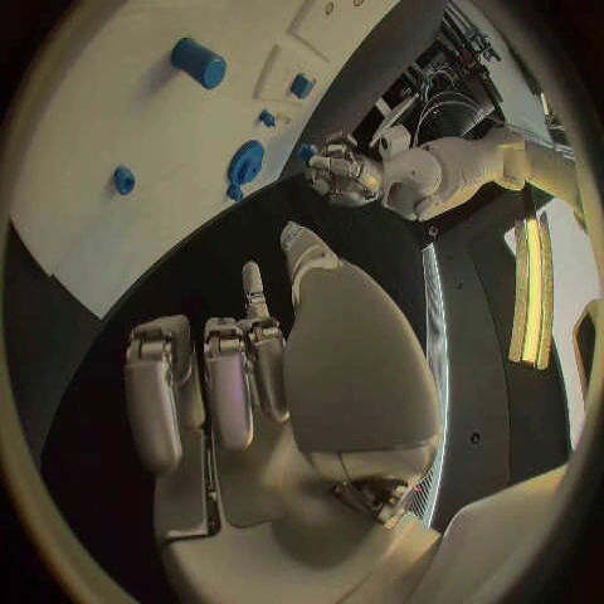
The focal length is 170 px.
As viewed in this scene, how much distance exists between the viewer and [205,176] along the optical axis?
0.164 metres

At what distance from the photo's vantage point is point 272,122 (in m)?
0.163

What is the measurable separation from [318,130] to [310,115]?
3.76 inches

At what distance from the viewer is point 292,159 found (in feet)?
1.106

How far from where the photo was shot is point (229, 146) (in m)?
0.160

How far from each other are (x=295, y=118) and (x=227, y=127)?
0.466 feet

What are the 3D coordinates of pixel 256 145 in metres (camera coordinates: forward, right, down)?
(0.185, -0.056, -0.166)

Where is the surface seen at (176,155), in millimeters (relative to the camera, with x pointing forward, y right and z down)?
(107, -109, -105)

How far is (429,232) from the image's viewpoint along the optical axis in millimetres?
1973

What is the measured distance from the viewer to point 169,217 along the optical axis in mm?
153

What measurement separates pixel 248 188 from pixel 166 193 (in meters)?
0.176

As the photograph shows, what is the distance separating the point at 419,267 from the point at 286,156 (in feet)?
7.047

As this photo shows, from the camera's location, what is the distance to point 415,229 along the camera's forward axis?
2.021 m

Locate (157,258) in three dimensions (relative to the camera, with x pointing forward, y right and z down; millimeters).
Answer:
(178, -188, -46)

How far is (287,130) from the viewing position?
0.749 feet

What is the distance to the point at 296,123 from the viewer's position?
23.1 cm

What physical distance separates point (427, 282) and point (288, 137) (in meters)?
2.126

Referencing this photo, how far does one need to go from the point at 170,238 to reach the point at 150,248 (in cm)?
3.2
